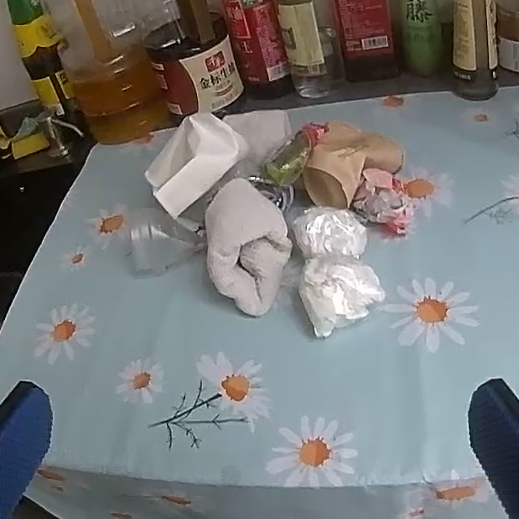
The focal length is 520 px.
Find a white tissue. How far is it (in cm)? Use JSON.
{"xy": [202, 149], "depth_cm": 40.7}
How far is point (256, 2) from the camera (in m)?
0.54
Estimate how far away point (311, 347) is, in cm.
36.3
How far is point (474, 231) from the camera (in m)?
0.40
